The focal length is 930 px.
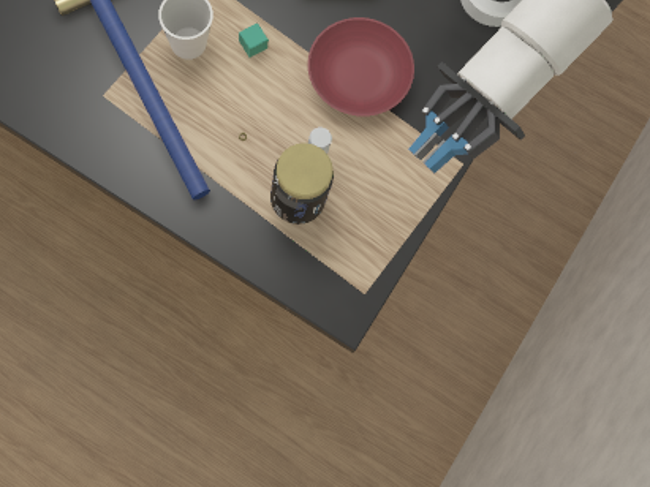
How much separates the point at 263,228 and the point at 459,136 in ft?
1.42

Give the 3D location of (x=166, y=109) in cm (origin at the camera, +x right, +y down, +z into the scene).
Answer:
(-20.5, -17.3, 118.7)

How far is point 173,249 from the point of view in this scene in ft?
6.34

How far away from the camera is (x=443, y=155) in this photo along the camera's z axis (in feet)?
2.65

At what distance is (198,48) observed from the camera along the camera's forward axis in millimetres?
1194

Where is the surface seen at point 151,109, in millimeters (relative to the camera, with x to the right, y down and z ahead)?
(-224, -173, 1182)

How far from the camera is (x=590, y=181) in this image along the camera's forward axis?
2.06m

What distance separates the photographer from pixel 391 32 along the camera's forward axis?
1.24m

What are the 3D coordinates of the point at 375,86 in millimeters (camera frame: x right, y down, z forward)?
(67, -209, 1238)

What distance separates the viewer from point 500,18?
49.38 inches

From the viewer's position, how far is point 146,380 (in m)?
1.86

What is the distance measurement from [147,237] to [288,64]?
0.80 meters

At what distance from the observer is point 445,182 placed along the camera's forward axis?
1220 mm

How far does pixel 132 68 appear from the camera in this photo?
119.1 centimetres

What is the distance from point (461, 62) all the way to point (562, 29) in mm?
497

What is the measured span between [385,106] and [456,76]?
40.3 cm
